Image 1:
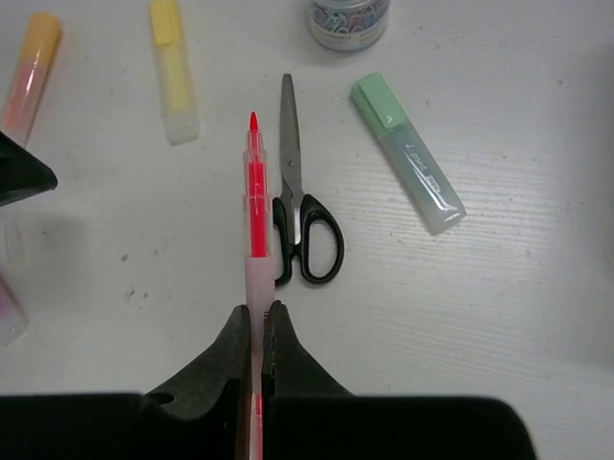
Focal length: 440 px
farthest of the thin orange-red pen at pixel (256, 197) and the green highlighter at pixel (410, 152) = green highlighter
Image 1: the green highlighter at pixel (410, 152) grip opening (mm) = 24
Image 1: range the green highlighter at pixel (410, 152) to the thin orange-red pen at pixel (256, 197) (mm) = 171
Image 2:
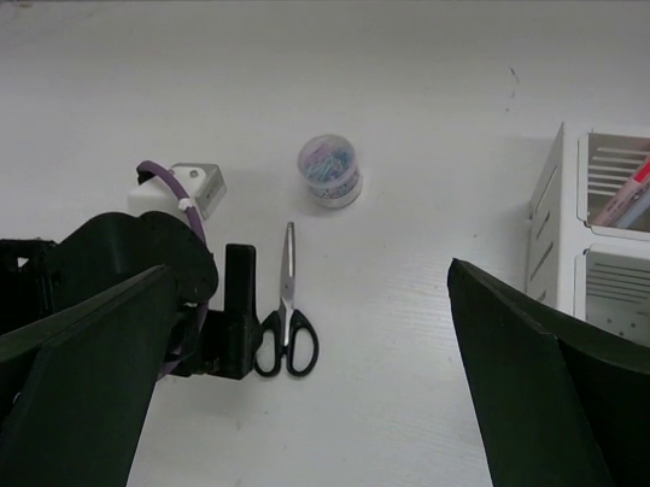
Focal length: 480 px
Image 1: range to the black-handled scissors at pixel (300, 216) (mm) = 292
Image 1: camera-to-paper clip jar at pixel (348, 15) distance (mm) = 278
